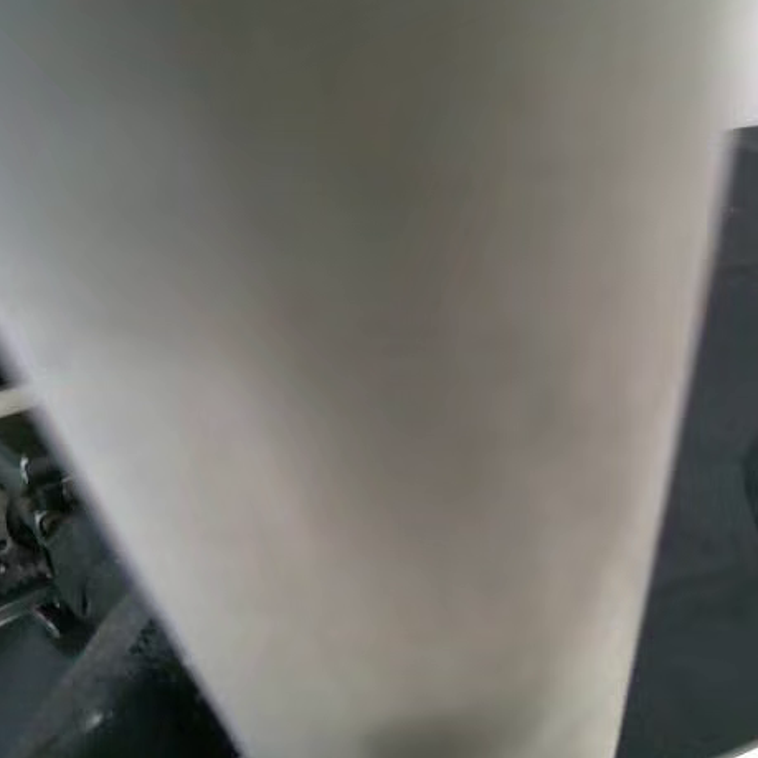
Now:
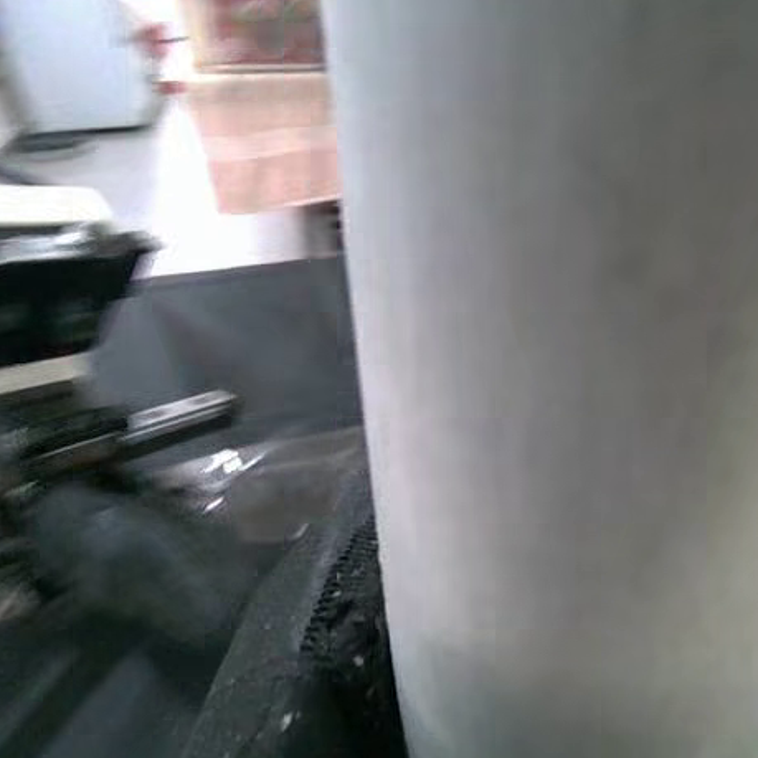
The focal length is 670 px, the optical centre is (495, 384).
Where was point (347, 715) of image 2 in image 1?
on the gripper
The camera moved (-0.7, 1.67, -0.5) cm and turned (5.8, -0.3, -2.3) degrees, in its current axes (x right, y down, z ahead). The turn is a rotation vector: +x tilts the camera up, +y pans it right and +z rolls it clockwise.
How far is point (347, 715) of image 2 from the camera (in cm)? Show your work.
Same point in image 1: it moves with the camera, so can't triangulate
Depth by eye ≈ 5.8 cm
